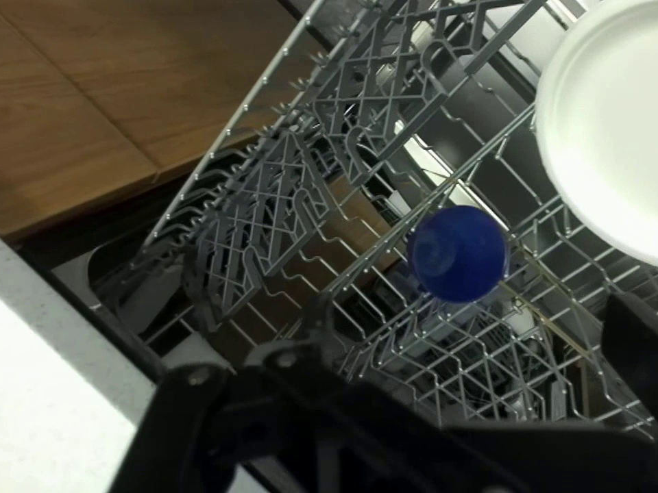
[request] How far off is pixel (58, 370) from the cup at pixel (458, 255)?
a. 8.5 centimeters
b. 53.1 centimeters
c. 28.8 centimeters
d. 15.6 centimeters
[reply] c. 28.8 centimeters
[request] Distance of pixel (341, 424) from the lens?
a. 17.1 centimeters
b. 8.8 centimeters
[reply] b. 8.8 centimeters
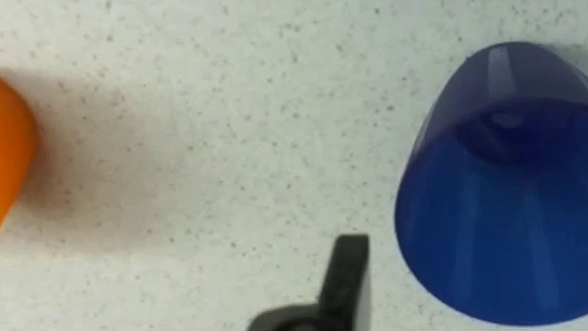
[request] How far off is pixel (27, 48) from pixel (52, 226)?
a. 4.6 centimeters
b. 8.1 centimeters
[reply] b. 8.1 centimeters
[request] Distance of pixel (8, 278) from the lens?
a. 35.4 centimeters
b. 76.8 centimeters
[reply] a. 35.4 centimeters
